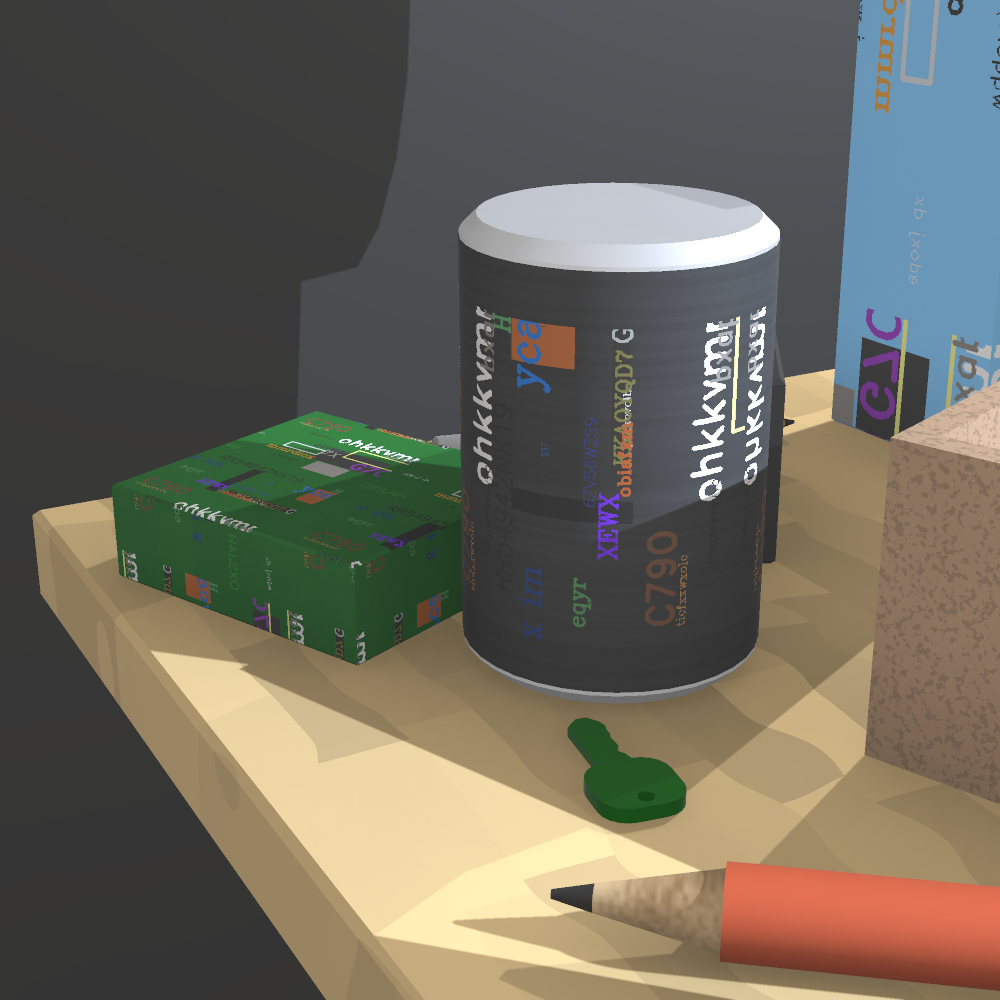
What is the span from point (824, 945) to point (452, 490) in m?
0.192

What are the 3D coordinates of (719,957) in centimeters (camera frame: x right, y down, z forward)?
(4.0, 8.4, 32.6)

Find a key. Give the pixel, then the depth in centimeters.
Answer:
(625, 778), 37.9 centimeters

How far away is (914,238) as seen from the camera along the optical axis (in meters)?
0.559

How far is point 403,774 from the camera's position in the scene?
38.8 centimetres

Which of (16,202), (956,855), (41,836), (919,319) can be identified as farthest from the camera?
(41,836)

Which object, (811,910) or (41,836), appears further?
(41,836)

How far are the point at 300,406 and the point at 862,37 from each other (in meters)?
0.383

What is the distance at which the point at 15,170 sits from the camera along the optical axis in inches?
30.02

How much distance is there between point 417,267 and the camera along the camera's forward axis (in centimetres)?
86.9

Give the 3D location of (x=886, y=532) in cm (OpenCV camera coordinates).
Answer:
(8.2, 0.7, 37.5)

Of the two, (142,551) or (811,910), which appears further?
(142,551)

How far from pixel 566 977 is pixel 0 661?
568 millimetres

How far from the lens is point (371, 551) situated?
0.433 metres

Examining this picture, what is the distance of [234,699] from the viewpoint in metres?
0.421

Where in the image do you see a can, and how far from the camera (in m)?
(615, 435), 0.389 m

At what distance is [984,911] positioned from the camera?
0.310 m

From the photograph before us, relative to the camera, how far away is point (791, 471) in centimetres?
56.2

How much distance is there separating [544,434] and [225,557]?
10.5 cm
